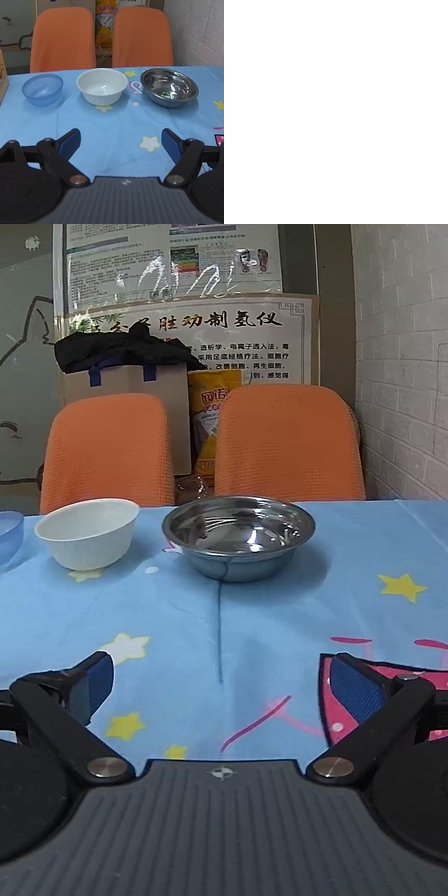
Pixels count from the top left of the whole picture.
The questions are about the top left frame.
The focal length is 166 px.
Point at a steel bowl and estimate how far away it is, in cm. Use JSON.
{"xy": [169, 87], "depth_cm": 43.1}
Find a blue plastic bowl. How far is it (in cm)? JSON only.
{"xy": [42, 89], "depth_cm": 39.5}
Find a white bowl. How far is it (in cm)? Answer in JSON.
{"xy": [102, 89], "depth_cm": 41.8}
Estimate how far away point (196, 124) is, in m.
0.344
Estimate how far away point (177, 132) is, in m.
0.320
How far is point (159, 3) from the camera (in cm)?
129.0
